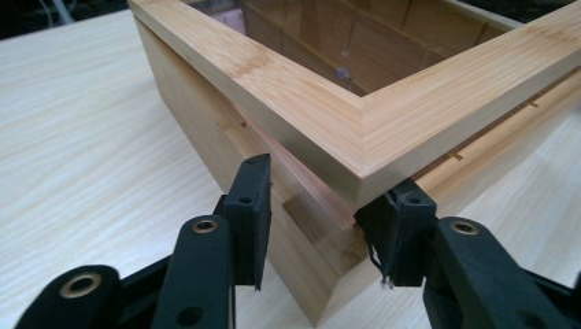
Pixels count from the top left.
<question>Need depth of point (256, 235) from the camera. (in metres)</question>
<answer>Its depth is about 0.075 metres.</answer>
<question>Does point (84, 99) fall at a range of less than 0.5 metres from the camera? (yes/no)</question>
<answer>yes</answer>
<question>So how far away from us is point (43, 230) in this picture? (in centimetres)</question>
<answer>Maybe 18.3 centimetres.</answer>
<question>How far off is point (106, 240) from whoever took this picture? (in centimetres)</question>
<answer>The depth is 18.0 centimetres.</answer>
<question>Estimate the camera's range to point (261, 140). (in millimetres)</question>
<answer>125 millimetres or so.</answer>
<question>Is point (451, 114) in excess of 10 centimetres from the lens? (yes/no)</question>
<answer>no</answer>
